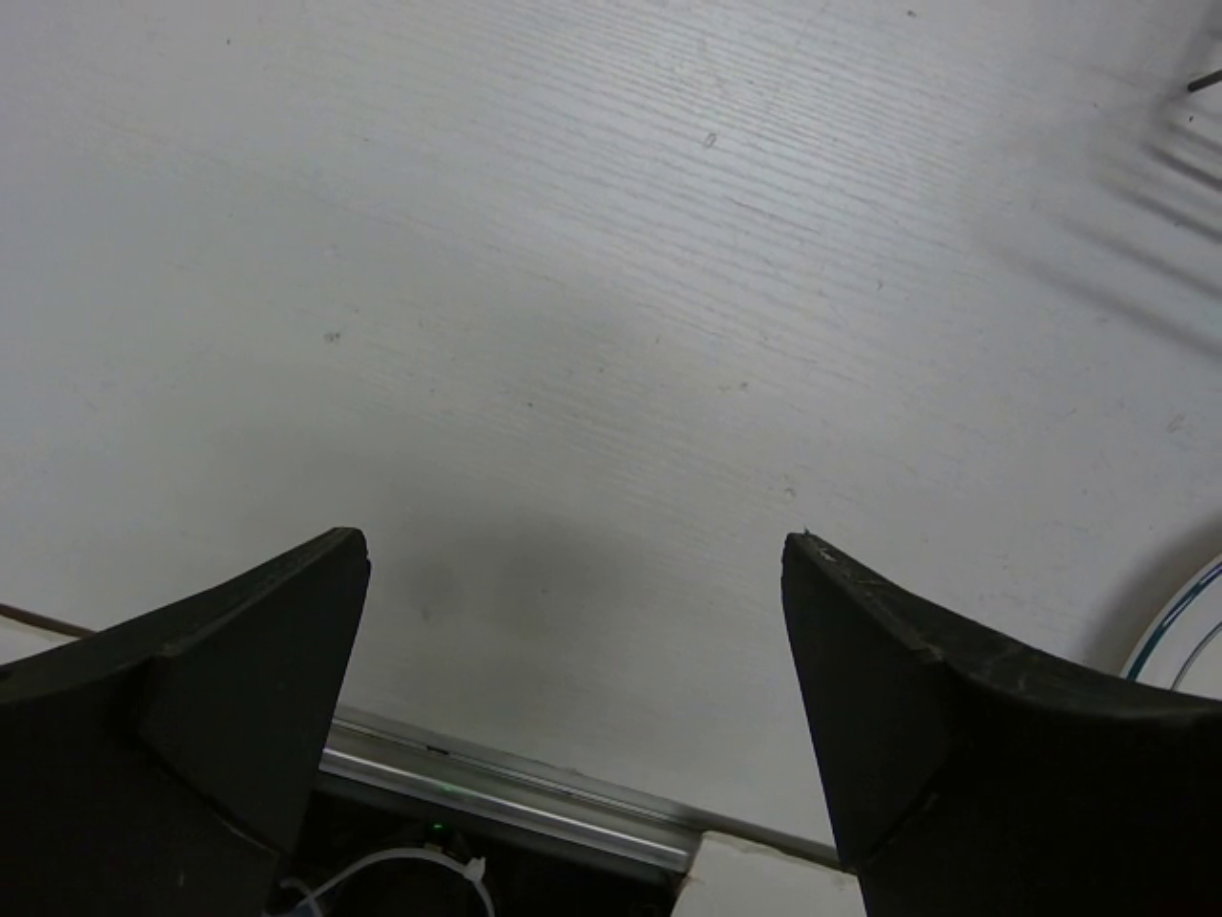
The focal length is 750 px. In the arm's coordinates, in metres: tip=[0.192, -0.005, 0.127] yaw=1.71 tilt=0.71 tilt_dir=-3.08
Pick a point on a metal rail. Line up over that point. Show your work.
Metal rail: pixel (516, 793)
Spot straight below the gripper: (564, 453)
Error right in the picture: about -0.020 m
Error up in the picture: about -0.138 m
Picture right, in the arm's axes = (cos(yaw), sin(yaw)) = (cos(1.71), sin(1.71)) = (-0.139, 0.990)
Picture up, in the arm's axes = (-sin(yaw), cos(yaw)) = (-0.990, -0.139)
Move = error right * picture right + error up * picture up = -0.020 * (-0.139, 0.990) + (-0.138) * (-0.990, -0.139) = (0.139, -0.001) m
New position = tip + move = (0.192, -0.005) + (0.139, -0.001) = (0.331, -0.006) m
Distance to move = sqrt(0.139^2 + (-0.001)^2) = 0.139 m
Lined up before the move (within 0.02 m)? 0.139 >= 0.02, so no
